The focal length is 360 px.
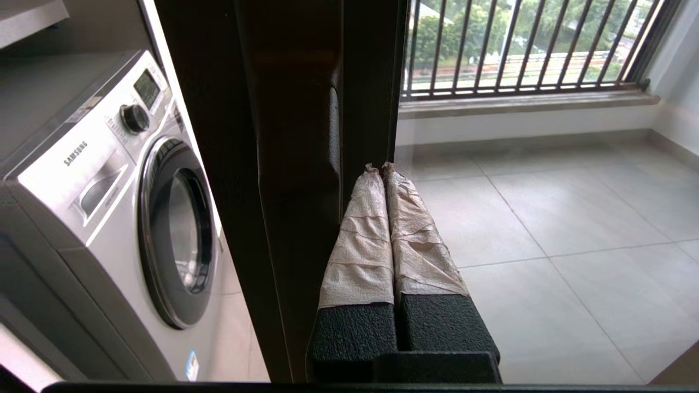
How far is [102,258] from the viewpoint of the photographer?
1.823ft

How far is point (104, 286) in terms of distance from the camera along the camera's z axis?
57.9 centimetres

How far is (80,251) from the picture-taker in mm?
524

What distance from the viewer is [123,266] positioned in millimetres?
609

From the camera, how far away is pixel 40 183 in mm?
467

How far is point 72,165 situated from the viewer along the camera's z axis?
527 millimetres

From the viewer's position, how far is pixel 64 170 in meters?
0.511

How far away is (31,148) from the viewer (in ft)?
1.642
